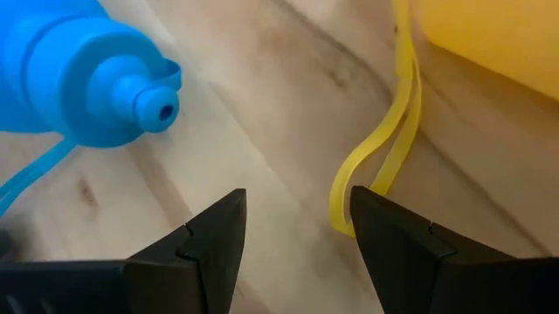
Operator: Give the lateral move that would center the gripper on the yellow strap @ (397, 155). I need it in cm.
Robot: right by 3.6
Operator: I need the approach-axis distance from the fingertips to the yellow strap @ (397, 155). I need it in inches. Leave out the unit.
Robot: 0.3
